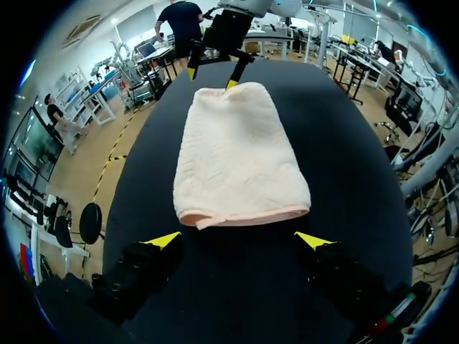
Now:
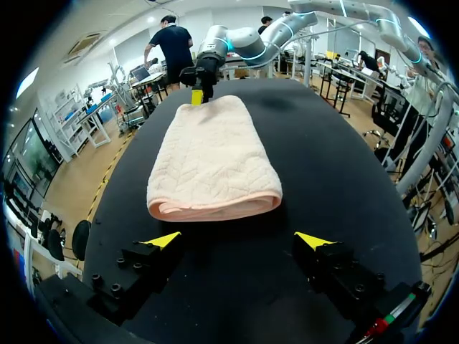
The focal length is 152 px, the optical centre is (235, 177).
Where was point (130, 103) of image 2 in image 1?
[136, 79]
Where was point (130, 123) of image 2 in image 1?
[135, 99]
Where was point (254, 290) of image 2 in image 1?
[277, 289]
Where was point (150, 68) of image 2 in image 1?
[155, 43]
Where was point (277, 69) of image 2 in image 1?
[290, 46]
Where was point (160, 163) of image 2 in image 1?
[184, 163]
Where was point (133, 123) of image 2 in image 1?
[138, 99]
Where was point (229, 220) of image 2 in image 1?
[256, 224]
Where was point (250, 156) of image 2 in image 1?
[281, 162]
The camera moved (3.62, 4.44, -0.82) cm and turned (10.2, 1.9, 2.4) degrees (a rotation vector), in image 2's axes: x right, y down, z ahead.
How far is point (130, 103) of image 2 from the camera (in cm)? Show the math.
Match in image 1: (136, 79)
Lens distortion: too large to triangulate
Estimated depth ≈ 189.2 cm
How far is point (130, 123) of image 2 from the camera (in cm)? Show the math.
Match in image 1: (135, 99)
Lens distortion: too large to triangulate
Estimated depth ≈ 193.4 cm
